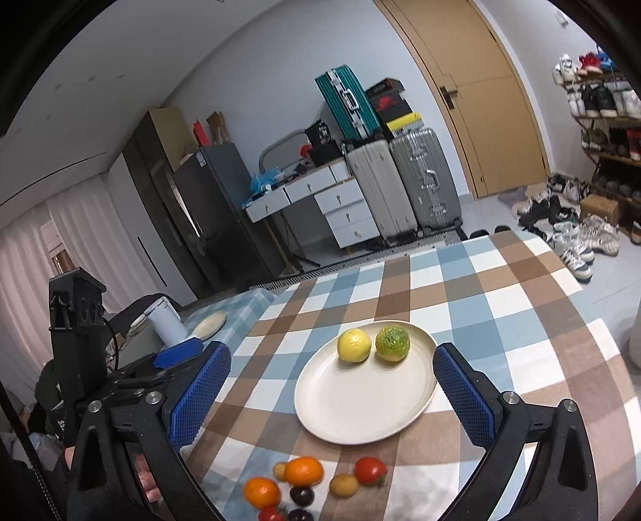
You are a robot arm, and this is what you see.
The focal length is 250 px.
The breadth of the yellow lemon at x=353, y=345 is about 4.9 cm.
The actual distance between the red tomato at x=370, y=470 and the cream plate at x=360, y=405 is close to 10.4 cm.
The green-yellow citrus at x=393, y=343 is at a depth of 29.7 cm.
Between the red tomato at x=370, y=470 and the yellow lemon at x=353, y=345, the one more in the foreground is the red tomato.
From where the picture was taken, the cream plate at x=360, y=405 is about 27.6 cm away.
